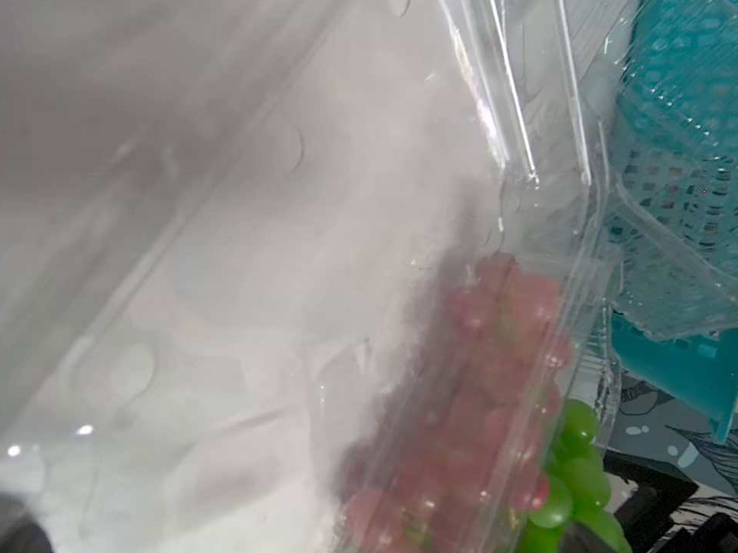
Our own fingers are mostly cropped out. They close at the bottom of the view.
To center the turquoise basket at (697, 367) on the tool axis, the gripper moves 26 cm right and 12 cm down.
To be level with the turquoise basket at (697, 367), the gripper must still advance 20 cm.
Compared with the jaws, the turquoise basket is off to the right.
